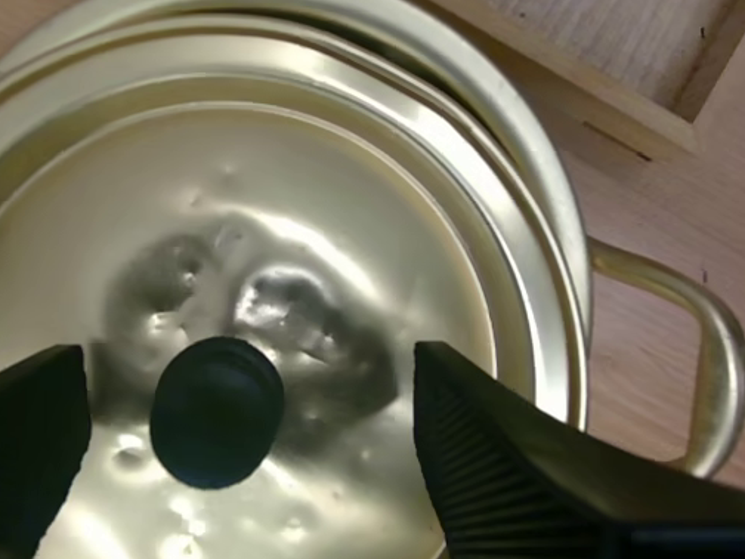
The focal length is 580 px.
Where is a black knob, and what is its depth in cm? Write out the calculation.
Position in the image: (218, 410)
Opposite edges: (181, 480), (249, 345)
Apparent size = sqrt((249 - 181)**2 + (480 - 345)**2) = 151 px
Physical size ~ 3.0 cm
Distance from the camera = focal length * physical size / apparent size = 580 * 3.0 / 151 = 11.5 cm
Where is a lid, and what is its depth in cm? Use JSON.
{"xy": [271, 240], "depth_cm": 13.8}
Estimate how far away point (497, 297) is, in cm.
13.9
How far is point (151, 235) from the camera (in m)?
0.137
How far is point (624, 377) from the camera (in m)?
0.215
